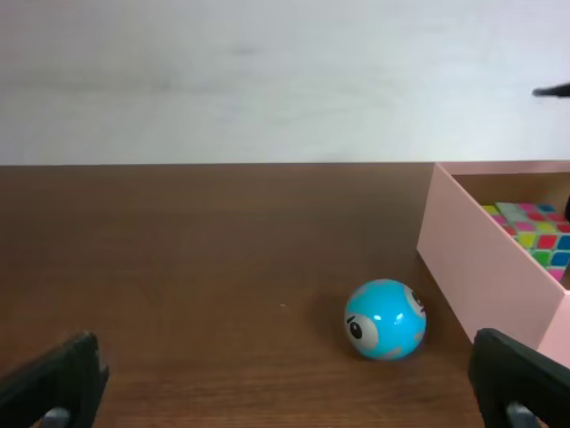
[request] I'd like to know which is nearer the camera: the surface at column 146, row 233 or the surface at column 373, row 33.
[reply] surface at column 146, row 233
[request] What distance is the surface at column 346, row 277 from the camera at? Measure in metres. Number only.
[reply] 0.377
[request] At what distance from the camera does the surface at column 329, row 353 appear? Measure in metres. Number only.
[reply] 0.299
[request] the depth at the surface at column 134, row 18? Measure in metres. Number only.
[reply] 0.518
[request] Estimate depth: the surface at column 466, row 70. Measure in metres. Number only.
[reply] 0.563
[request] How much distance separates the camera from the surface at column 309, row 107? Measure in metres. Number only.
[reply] 0.584
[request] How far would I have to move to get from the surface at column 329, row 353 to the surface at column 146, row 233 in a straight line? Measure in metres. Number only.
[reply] 0.257
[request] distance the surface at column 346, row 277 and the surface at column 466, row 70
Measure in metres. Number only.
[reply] 0.391
